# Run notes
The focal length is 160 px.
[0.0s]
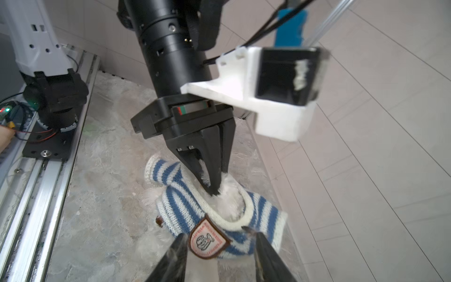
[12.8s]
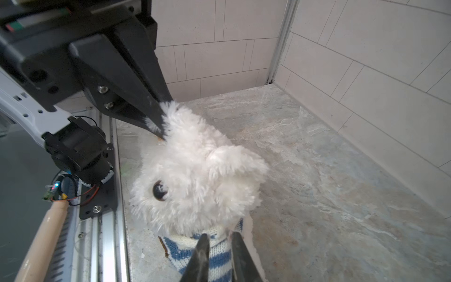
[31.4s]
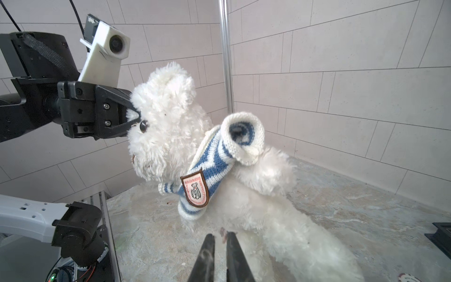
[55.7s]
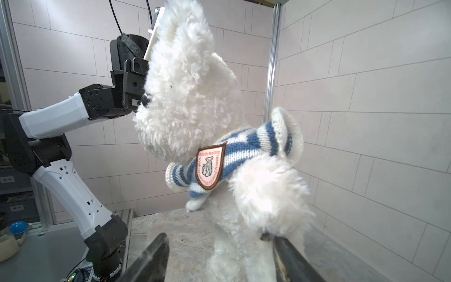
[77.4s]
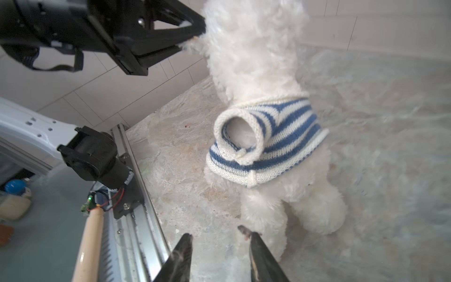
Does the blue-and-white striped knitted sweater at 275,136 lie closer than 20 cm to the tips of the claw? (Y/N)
Y
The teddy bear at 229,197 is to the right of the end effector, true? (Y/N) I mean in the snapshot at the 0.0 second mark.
Y
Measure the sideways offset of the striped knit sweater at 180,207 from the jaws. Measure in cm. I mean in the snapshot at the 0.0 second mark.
3.5 cm to the left
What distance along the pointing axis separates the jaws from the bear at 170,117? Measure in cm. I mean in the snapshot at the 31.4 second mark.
10.3 cm
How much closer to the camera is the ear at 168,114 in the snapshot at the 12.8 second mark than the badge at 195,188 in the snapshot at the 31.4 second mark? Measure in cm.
3.6 cm
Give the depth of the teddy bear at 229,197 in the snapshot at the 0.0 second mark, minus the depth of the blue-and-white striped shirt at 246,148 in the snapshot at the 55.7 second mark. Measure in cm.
3.3 cm
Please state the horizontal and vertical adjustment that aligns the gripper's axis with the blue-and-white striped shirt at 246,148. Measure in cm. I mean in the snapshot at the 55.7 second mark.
2.4 cm to the right, then 3.4 cm up
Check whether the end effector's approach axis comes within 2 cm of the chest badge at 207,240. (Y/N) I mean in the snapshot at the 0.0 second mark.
N
